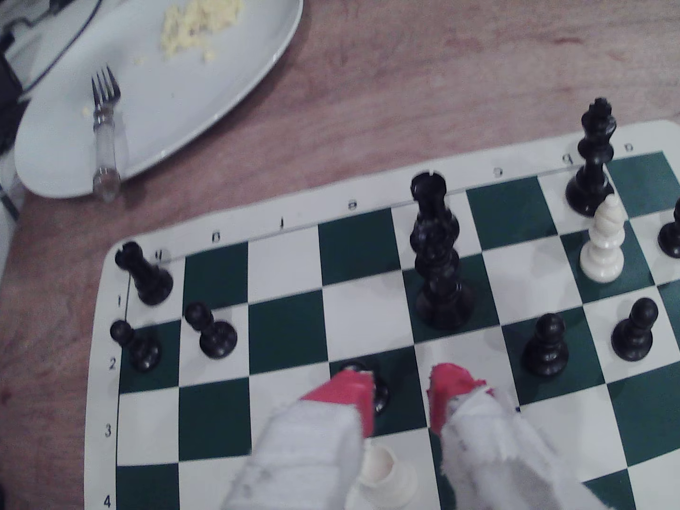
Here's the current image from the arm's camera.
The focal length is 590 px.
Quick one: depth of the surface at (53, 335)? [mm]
The distance from the camera to the surface at (53, 335) is 299 mm.
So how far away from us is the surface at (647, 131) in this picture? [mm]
The estimated depth of the surface at (647, 131) from the camera is 274 mm.
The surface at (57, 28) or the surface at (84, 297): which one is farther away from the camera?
Of the pair the surface at (57, 28) and the surface at (84, 297), the one farther out is the surface at (57, 28).
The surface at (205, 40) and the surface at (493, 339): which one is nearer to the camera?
Checking the surface at (205, 40) against the surface at (493, 339), the one with less depth is the surface at (493, 339).
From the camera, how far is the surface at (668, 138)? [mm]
The camera sees the surface at (668, 138) at a depth of 267 mm.
